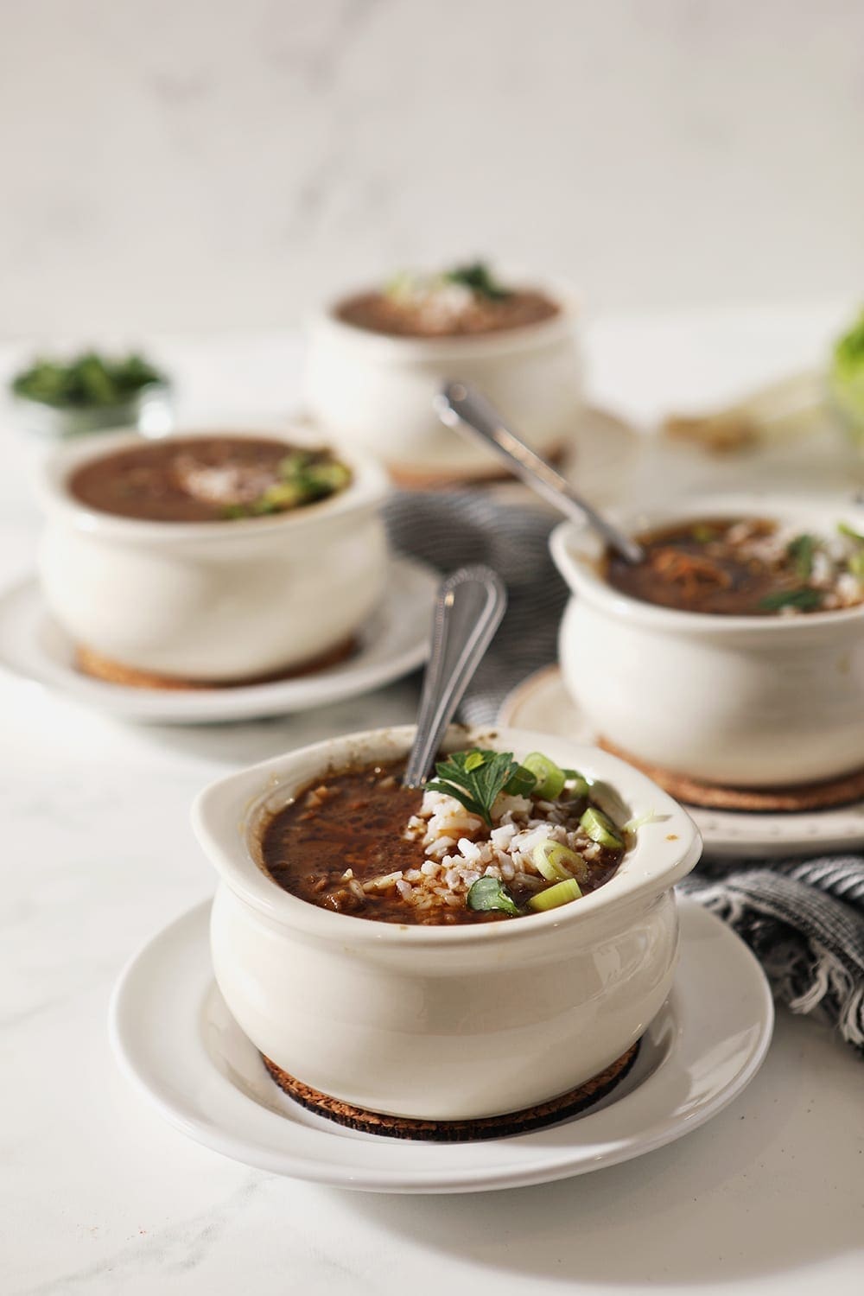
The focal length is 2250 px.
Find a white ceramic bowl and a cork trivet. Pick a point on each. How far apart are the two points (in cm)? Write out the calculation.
White ceramic bowl: pixel (431, 975), depth ≈ 53.8 cm
Cork trivet: pixel (459, 1127), depth ≈ 55.9 cm
Offset in the image plane ≈ 4.2 cm
Depth offset = 55.9 − 53.8 = 2.1 cm
Straight-line distance = √(offset in the image plane² + depth offset²) = √(4.2² + 2.1²) = 4.7 cm
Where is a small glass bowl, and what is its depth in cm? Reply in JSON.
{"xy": [100, 416], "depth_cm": 103.1}
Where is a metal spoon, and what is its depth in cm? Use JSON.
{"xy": [454, 657], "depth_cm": 67.5}
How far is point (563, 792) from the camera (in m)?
0.602
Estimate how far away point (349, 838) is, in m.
0.589
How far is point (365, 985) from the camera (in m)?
0.542
